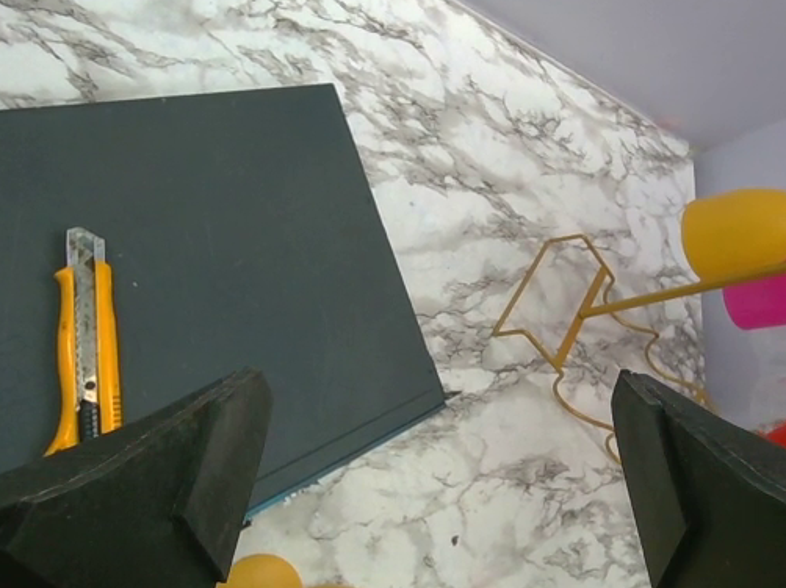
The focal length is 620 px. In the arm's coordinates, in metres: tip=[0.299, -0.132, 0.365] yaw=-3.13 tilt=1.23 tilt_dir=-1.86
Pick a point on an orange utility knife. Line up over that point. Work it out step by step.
Orange utility knife: at (88, 329)
Where the gripper would land: (122, 436)
Offset right in the picture ≈ -0.037 m
Offset up in the picture ≈ 0.057 m
Picture right, in the arm's axes = (cos(yaw), sin(yaw)) = (cos(-3.13), sin(-3.13)) = (-1.000, -0.012)
Picture up, in the arm's axes = (-sin(yaw), cos(yaw)) = (0.012, -1.000)
Move = offset right * picture right + offset up * picture up = -0.037 * (-1.000, -0.012) + 0.057 * (0.012, -1.000) = (0.038, -0.057) m
Goal = tip + move = (0.299, -0.132) + (0.038, -0.057) = (0.337, -0.189) m
Length of the move = sqrt(0.038^2 + (-0.057)^2) = 0.069 m
Already lined up (within 0.02 m)? 0.069 >= 0.02, so no
